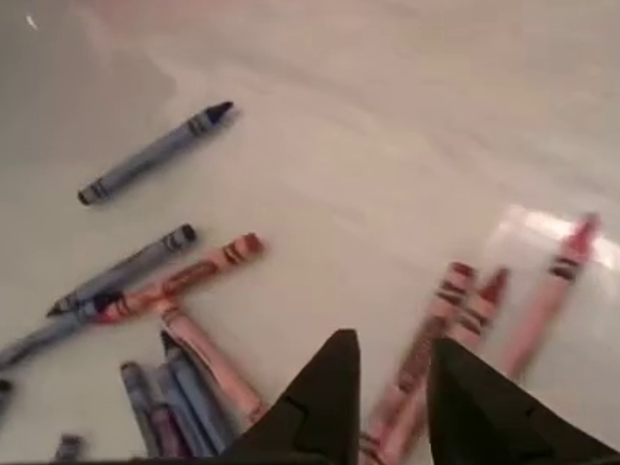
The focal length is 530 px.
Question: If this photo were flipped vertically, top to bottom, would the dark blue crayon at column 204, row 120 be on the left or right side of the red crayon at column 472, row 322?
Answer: left

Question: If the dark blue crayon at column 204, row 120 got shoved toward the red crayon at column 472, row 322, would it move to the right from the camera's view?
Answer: yes

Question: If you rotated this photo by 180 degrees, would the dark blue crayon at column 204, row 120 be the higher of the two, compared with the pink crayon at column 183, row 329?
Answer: no

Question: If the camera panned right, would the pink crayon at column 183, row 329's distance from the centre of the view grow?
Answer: yes

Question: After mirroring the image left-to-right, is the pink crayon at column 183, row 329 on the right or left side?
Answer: right

